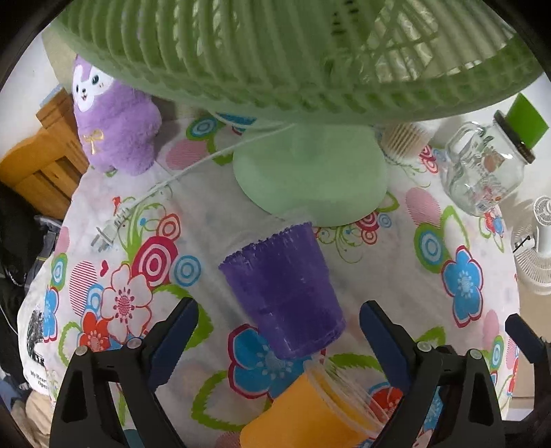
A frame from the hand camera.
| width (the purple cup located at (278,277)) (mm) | 54 |
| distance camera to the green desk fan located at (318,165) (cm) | 19.5 |
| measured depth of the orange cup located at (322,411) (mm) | 81 |
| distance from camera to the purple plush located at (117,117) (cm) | 14.9 |
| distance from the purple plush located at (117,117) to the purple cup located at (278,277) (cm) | 23.2 |
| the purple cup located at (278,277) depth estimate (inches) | 4.4 |
